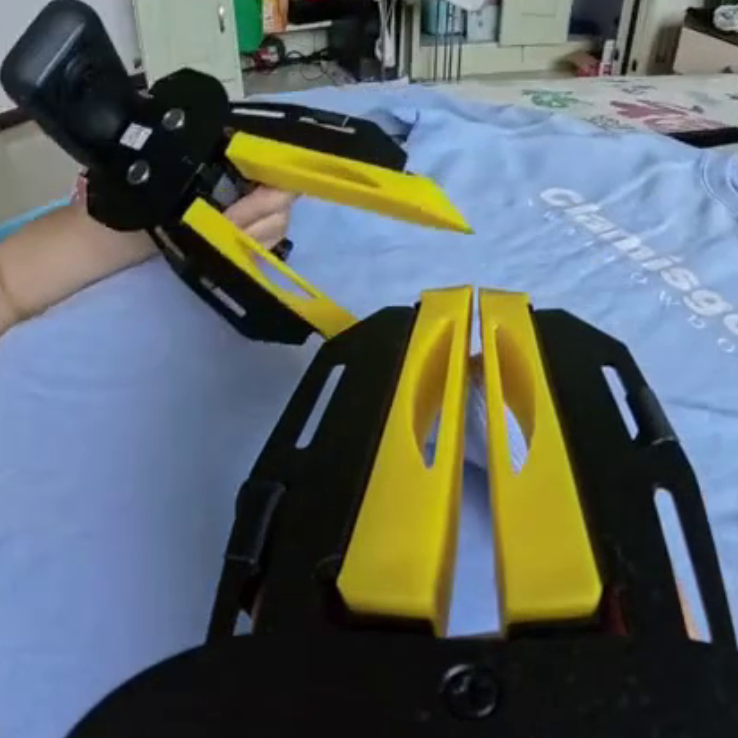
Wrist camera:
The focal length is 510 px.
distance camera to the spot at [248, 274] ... 7.5in.
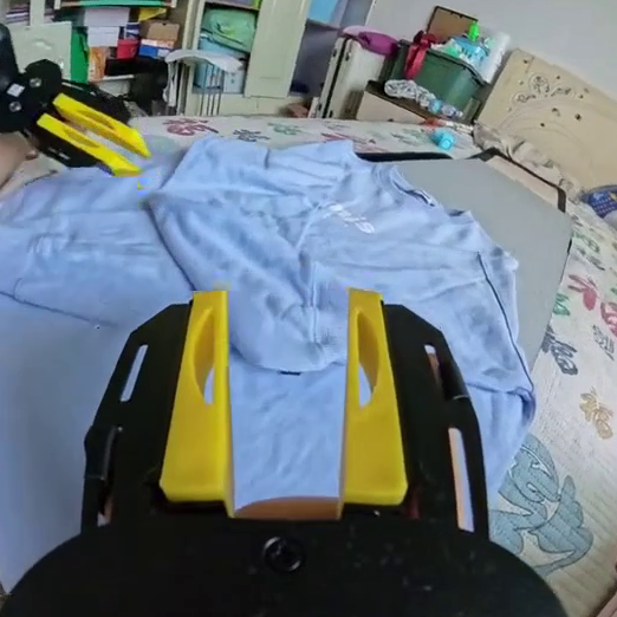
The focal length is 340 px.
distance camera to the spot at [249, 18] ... 70.6in.
